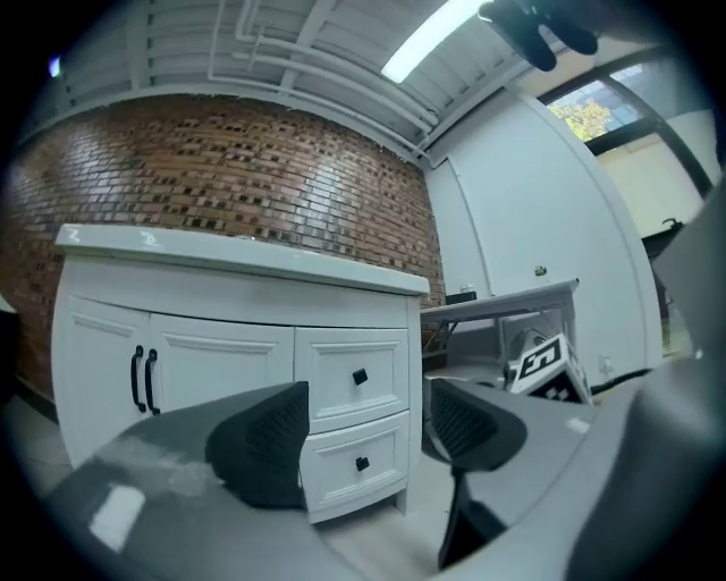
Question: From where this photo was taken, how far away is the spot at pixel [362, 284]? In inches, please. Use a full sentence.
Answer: The range from the camera to the spot at pixel [362, 284] is 15 in.

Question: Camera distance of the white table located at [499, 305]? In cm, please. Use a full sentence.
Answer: The distance from the camera to the white table located at [499, 305] is 54 cm.

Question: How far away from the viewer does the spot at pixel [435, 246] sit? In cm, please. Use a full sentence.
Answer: From the lens, the spot at pixel [435, 246] is about 136 cm away.

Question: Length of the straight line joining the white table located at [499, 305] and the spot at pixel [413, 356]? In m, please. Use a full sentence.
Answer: Going straight from the white table located at [499, 305] to the spot at pixel [413, 356] covers 0.40 m.

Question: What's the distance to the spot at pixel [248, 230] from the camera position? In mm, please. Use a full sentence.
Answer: Measured from the camera, the spot at pixel [248, 230] is 709 mm away.

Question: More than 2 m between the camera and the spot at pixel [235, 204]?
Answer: no

